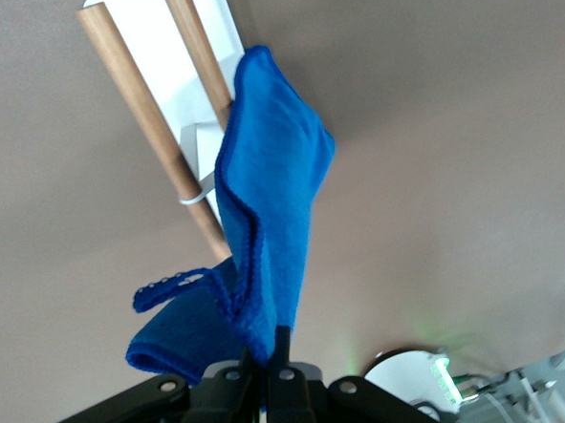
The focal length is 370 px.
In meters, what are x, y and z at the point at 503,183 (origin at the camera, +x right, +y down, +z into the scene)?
(0.291, -0.037, 0.479)

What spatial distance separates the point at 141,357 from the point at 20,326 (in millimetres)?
379

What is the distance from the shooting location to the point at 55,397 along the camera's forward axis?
51.8 centimetres

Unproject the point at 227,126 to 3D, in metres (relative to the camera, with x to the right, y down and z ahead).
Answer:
(-0.035, -0.053, 0.234)

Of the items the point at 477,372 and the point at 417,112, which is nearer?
the point at 417,112

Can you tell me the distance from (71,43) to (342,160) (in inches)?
10.68

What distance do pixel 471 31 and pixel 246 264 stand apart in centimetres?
35.7

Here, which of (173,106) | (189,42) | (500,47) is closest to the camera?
(189,42)

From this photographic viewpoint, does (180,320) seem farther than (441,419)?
No

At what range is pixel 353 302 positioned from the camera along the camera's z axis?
1.779ft

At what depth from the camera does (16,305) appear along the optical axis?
1.387ft

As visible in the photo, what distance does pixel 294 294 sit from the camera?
18.2cm

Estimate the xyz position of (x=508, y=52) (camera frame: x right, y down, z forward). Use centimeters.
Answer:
(23.6, -16.6, 38.2)

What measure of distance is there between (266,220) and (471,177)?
36.3cm

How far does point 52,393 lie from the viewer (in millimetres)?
513

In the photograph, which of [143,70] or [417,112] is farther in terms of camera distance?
[417,112]

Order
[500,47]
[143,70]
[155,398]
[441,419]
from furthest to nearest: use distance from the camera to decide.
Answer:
[441,419] → [500,47] → [143,70] → [155,398]

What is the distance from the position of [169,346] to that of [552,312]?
77.7 centimetres

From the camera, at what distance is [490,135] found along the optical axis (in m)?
0.43

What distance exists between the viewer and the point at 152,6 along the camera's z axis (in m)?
0.29

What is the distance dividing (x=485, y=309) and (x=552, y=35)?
0.44 meters

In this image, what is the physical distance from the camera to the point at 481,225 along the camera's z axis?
51.3 centimetres

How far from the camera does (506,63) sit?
0.39m
